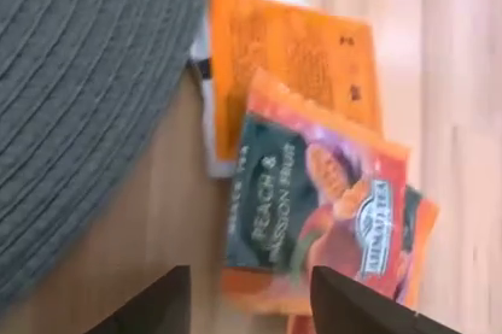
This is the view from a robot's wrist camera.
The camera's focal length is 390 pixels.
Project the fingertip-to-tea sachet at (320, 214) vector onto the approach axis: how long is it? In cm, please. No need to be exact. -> About 2cm
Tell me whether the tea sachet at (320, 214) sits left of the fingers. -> No
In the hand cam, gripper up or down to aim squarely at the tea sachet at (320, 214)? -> Up
